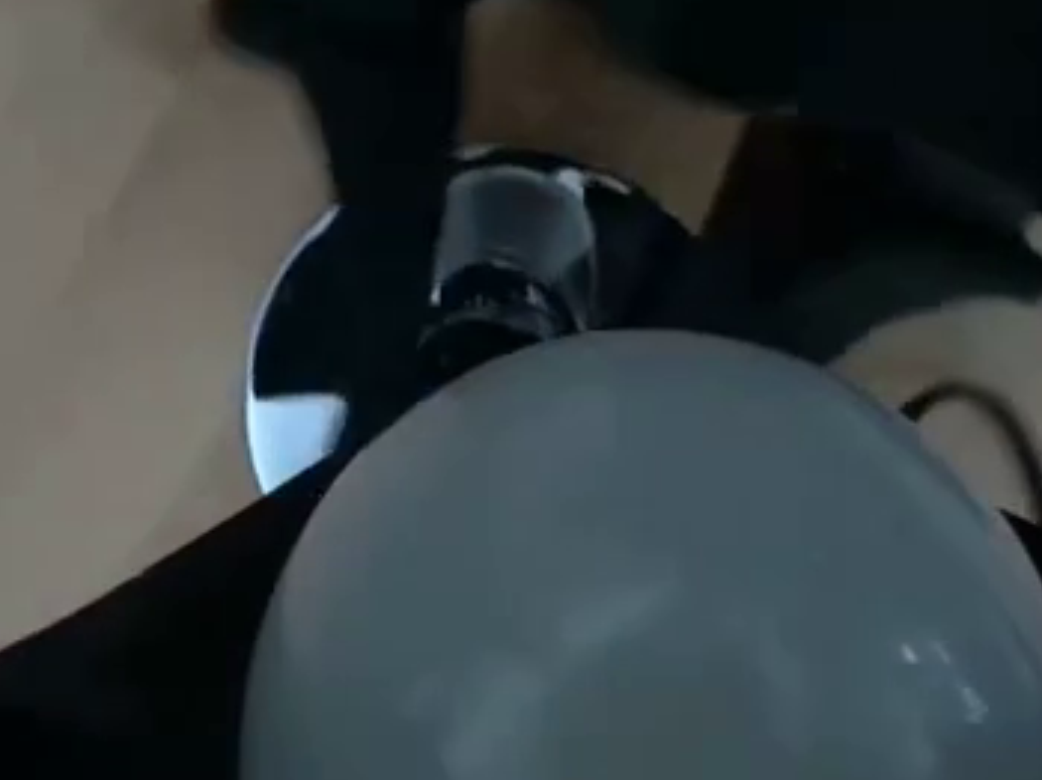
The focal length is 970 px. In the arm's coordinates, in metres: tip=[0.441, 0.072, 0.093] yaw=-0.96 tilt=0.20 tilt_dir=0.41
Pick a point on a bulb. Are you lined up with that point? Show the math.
Bulb: pixel (662, 602)
Where the gripper would land: (608, 487)
Error right in the image ~ -0.003 m
Error up in the image ~ 0.008 m, after correcting for the viewing angle (in raw pixels, the point is below the landing spot)
Image right, in the arm's axes = (cos(yaw), sin(yaw)) = (cos(-0.96), sin(-0.96)) = (0.574, -0.819)
Image up, in the arm's axes = (-sin(yaw), cos(yaw)) = (0.819, 0.574)
Move = error right * image right + error up * image up = -0.003 * (0.574, -0.819) + 0.008 * (0.819, 0.574) = (0.005, 0.007) m
Target = tip + move = (0.441, 0.072) + (0.005, 0.007) = (0.446, 0.079) m
Length of the move = sqrt(0.005**2 + 0.007**2) = 0.009 m
Lined up (within 0.02 m)? 0.009 < 0.02, so yes
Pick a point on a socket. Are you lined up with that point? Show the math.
Socket: pixel (501, 305)
Where the gripper would land: (608, 487)
Error right in the image ~ -0.011 m
Error up in the image ~ 0.011 m
Image right, in the arm's axes = (cos(yaw), sin(yaw)) = (cos(-0.96), sin(-0.96)) = (0.574, -0.819)
Image up, in the arm's axes = (-sin(yaw), cos(yaw)) = (0.819, 0.574)
Move = error right * image right + error up * image up = -0.011 * (0.574, -0.819) + 0.011 * (0.819, 0.574) = (0.003, 0.015) m
Target = tip + move = (0.441, 0.072) + (0.003, 0.015) = (0.444, 0.087) m
Length of the move = sqrt(0.003**2 + 0.015**2) = 0.015 m
Lined up (within 0.02 m)? 0.015 < 0.02, so yes
